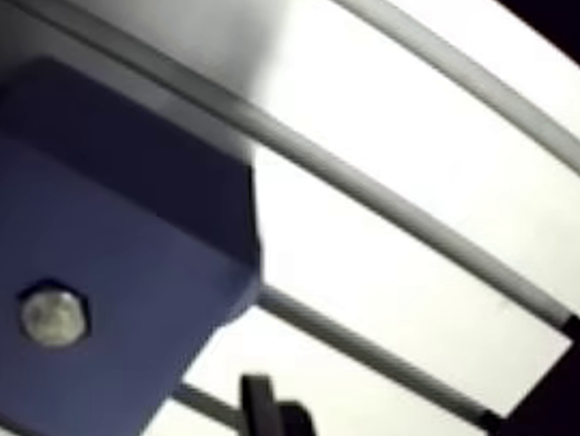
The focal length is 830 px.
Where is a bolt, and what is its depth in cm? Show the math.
Pixel: (52, 306)
Endpoints: (20, 315), (87, 315)
Size in pixels = 87 - 20 = 67 px
Physical size: about 1.7 cm
Depth = focal length * physical size / size in pixels = 830 * 1.7 / 67 = 21.1 cm
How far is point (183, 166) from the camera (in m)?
0.23
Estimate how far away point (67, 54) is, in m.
0.24
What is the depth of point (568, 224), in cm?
25.6
